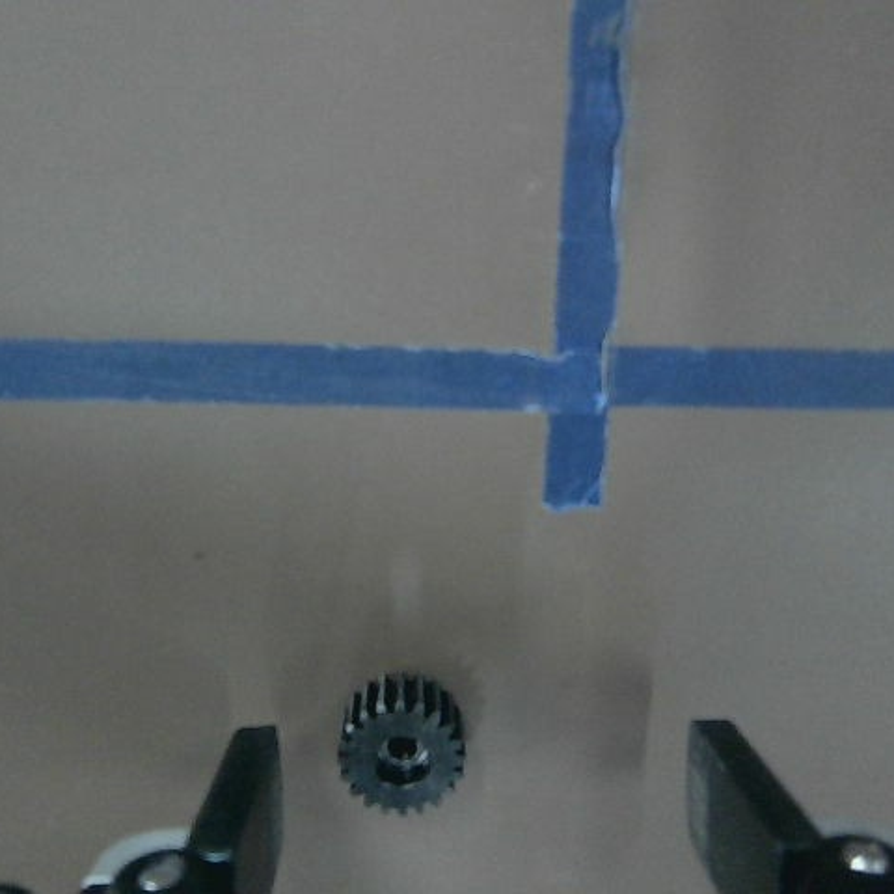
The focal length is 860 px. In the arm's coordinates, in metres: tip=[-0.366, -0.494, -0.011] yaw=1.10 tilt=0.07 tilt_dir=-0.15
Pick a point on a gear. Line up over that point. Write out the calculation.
Gear: at (401, 753)
Where the gripper would land: (480, 760)
Error right in the image ~ -0.015 m
Error up in the image ~ 0.007 m
Image right, in the arm's axes = (cos(yaw), sin(yaw)) = (cos(1.10), sin(1.10)) = (0.454, 0.891)
Image up, in the arm's axes = (-sin(yaw), cos(yaw)) = (-0.891, 0.454)
Move = error right * image right + error up * image up = -0.015 * (0.454, 0.891) + 0.007 * (-0.891, 0.454) = (-0.013, -0.010) m
Goal = tip + move = (-0.366, -0.494) + (-0.013, -0.010) = (-0.379, -0.504) m
Distance to move = sqrt((-0.013)**2 + (-0.010)**2) = 0.016 m
Lined up already (within 0.02 m)? 0.016 < 0.02, so yes
